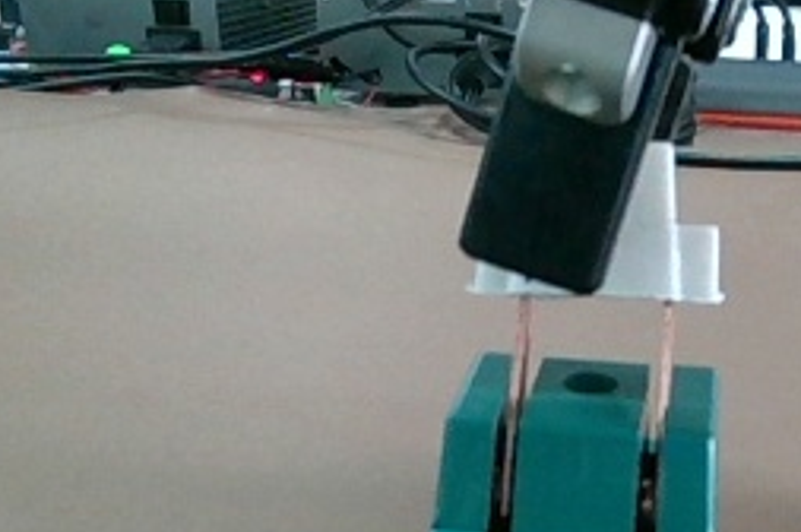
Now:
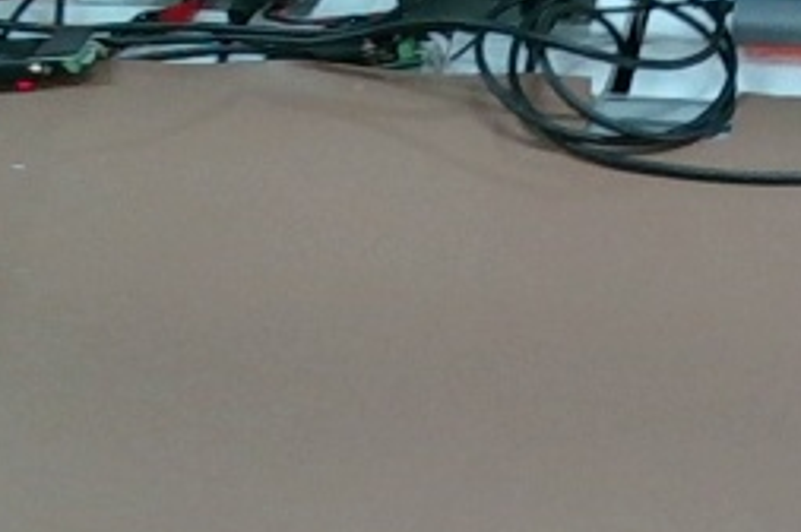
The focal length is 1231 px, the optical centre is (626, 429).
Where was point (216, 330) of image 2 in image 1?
[53, 219]
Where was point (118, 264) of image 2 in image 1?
out of view
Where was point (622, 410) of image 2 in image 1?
hidden
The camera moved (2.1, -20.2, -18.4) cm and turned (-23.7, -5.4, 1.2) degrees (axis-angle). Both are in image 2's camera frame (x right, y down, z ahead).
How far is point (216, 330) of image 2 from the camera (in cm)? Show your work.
Match in image 1: (53, 219)
Lens distortion: small
Without the rotation = (53, 219) rotated by (23.7, 5.4, -1.2) degrees = (95, -345)
Parallax in y = -345 - 330 = -675 px
Pixels from centre = -345 - 429 = -774 px
Depth = (focal length * move down - pixels from centre * move ahead) / parallax = (1231 * (-20.2) - (-774) * (-18.4)) / (-675) = (-24866.2 - 14241.6) / (-675) = -39107.8 / (-675) = 57.9 cm
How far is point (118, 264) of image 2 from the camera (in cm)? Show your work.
Match in image 1: out of view, so can't triangulate
Estimated depth ≈ 61.4 cm
